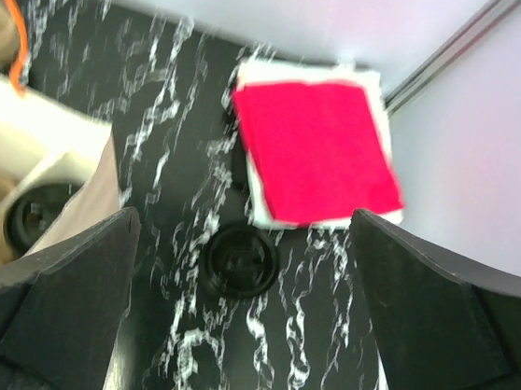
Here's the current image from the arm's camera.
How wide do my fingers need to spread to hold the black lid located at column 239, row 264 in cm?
9.1 cm.

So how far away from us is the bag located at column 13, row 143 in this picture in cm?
31.9 cm.

